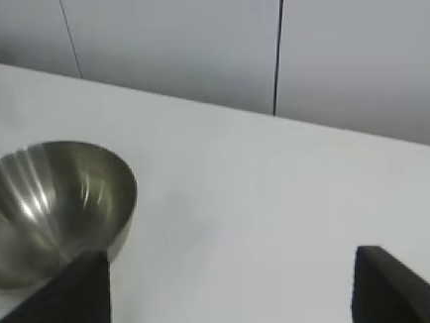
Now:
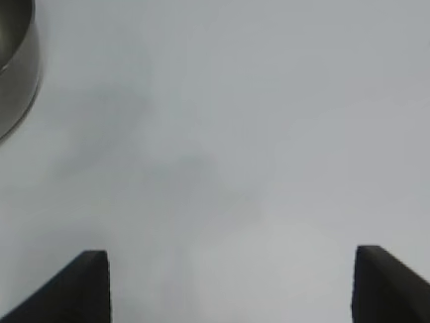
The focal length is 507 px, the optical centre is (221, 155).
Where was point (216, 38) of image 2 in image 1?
[258, 219]
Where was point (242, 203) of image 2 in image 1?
out of view
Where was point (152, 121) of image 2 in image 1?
[203, 282]
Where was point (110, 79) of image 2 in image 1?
[176, 243]
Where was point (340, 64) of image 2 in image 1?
[349, 257]
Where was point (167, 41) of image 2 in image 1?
[221, 216]
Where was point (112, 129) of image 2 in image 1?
[173, 284]
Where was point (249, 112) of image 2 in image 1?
[276, 286]
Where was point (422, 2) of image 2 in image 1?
[418, 214]
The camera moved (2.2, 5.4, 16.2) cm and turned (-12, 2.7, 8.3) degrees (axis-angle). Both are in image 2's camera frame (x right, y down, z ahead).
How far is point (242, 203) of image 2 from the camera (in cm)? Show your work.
In image 1: out of view, so can't triangulate
Depth ≈ 37.0 cm
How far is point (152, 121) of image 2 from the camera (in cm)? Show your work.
In image 1: (203, 282)
Lens distortion: small
Corrected for the turn = (203, 282) rotated by (12, -2.7, -8.3) degrees = (190, 177)
Shift in y = 177 − 121 = 56 px
Pixels from centre = 177 − 155 = 22 px
Depth = (focal length × move down − pixels from centre × move ahead) ÷ shift = (507 × 5.4 − 22 × 16.2) ÷ 56 = (2737.8 − 356.4) ÷ 56 = 2381.4 ÷ 56 = 42.5 cm
